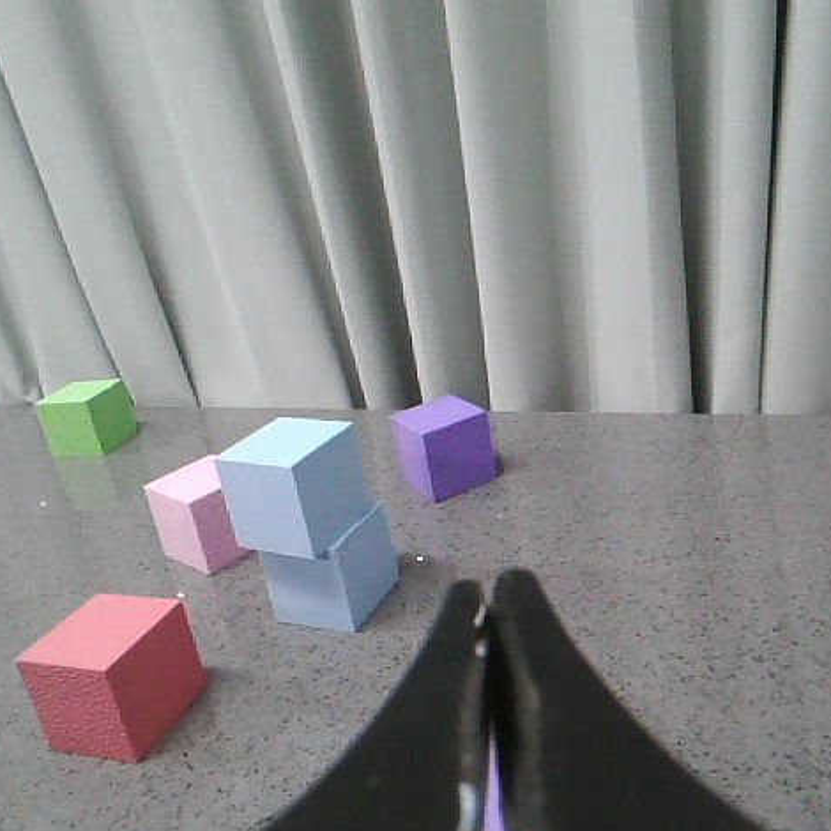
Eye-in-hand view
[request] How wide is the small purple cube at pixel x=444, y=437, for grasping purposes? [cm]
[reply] 7.6 cm
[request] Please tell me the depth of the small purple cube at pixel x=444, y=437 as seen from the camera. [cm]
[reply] 67.4 cm
